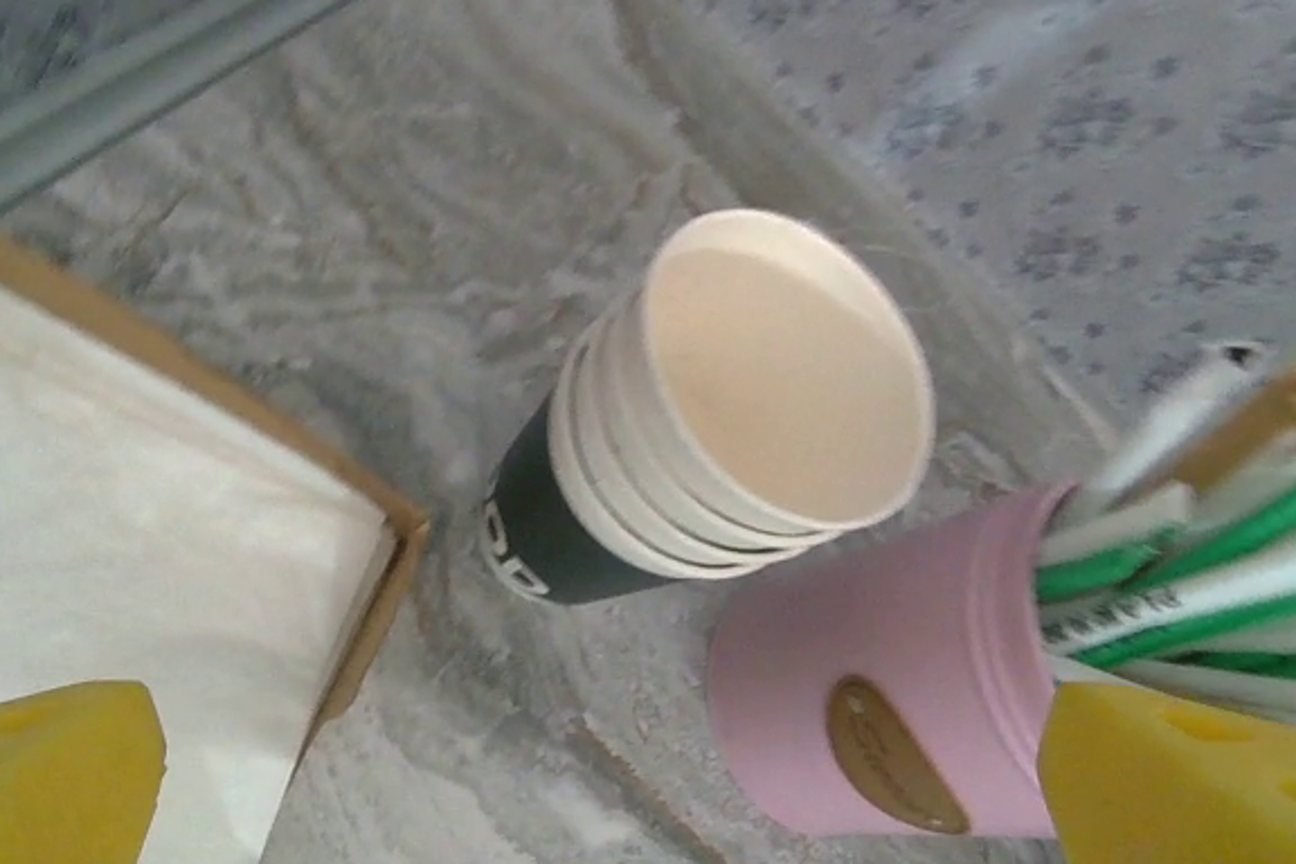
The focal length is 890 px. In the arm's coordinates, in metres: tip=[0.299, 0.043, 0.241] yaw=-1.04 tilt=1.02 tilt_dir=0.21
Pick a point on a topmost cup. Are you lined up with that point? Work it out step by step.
Topmost cup: at (772, 365)
Going straight down, the gripper lands at: (285, 820)
Error right in the picture ≈ 0.107 m
Error up in the picture ≈ 0.123 m
Picture right, in the arm's axes = (cos(yaw), sin(yaw)) = (cos(-1.04), sin(-1.04)) = (0.506, -0.862)
Picture up, in the arm's axes = (-sin(yaw), cos(yaw)) = (0.862, 0.506)
Move = error right × picture right + error up × picture up = 0.107 × (0.506, -0.862) + 0.123 × (0.862, 0.506) = (0.160, -0.030) m
Target = tip + move = (0.299, 0.043) + (0.160, -0.030) = (0.459, 0.013) m
Length of the move = √(0.160² + (-0.030)²) = 0.163 m
Lined up (within 0.02 m)? 0.163 ≥ 0.02, so no
